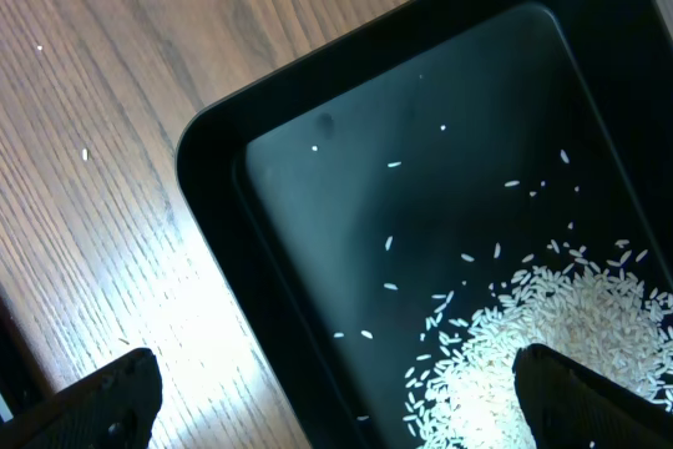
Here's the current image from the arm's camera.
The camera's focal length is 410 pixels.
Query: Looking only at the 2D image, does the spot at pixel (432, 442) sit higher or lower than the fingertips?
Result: In the 2D image, the spot at pixel (432, 442) appears lower than the fingertips.
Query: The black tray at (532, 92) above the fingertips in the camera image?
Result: Yes.
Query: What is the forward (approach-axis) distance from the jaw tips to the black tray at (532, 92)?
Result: 0.119m or so.
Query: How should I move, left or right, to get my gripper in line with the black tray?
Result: Pretty sure it's right.
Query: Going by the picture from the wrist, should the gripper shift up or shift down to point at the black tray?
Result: Move the hand up.
